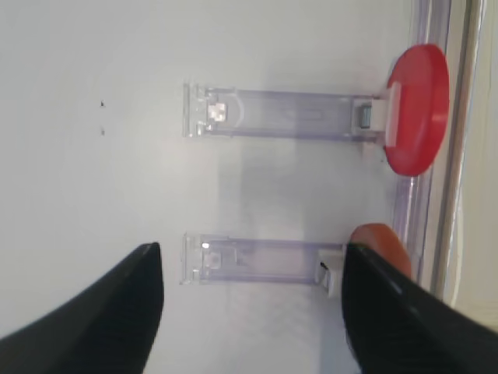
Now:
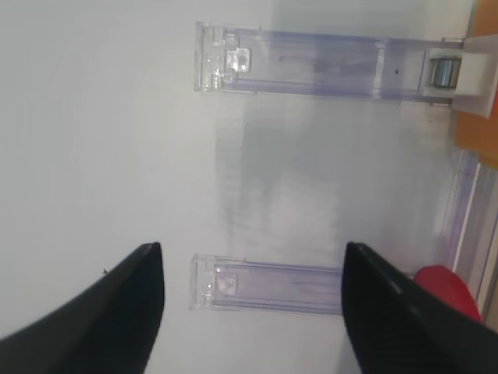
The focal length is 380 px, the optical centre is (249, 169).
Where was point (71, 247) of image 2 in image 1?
[70, 80]
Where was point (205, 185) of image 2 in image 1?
[197, 14]
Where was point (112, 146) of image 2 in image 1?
out of view
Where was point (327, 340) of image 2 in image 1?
[312, 169]
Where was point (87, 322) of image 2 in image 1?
on the gripper
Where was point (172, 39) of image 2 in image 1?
out of view
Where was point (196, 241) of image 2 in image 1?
[188, 70]
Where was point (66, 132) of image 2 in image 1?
out of view
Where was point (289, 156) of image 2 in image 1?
out of view
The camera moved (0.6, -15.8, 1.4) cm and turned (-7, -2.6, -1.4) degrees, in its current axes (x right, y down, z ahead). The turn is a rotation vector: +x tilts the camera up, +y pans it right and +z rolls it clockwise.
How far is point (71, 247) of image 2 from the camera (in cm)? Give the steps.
In image 1: (70, 80)
Lens distortion: small
Without the rotation = (70, 80) rotated by (7, 2.6, 1.4) degrees = (87, 27)
Parallax in y = 27 - 247 = -220 px
Pixels from centre = 27 - 169 = -142 px
Depth = (focal length × move down - pixels from centre × move ahead) / parallax = (380 × (-15.8) - (-142) × 1.4) / (-220) = (-6004 - (-198.8)) / (-220) = -5805.2 / (-220) = 26.4 cm
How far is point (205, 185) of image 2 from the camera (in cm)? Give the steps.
In image 1: (197, 14)
Lens distortion: small
Without the rotation = (197, 14) rotated by (7, 2.6, 1.4) degrees = (216, -43)
Parallax in y = -43 - 185 = -228 px
Pixels from centre = -43 - 169 = -212 px
Depth = (focal length × move down - pixels from centre × move ahead) / parallax = (380 × (-15.8) - (-212) × 1.4) / (-228) = (-6004 - (-296.8)) / (-228) = -5707.2 / (-228) = 25.0 cm
